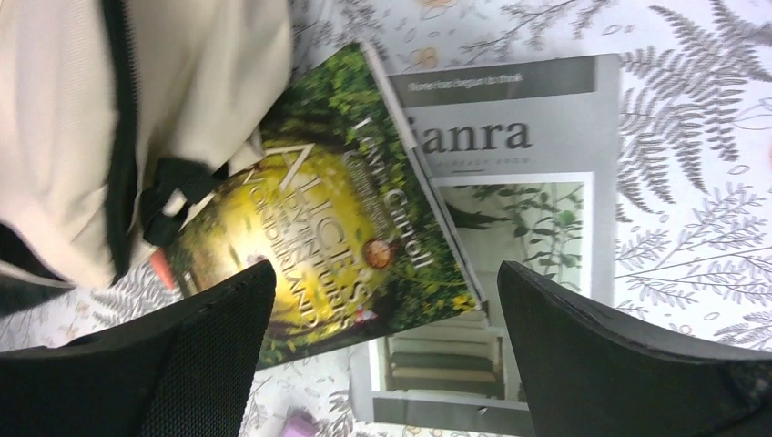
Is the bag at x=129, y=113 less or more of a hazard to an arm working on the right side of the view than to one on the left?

Less

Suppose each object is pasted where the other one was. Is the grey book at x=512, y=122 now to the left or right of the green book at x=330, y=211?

Left

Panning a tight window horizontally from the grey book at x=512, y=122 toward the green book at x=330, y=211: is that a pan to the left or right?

Left

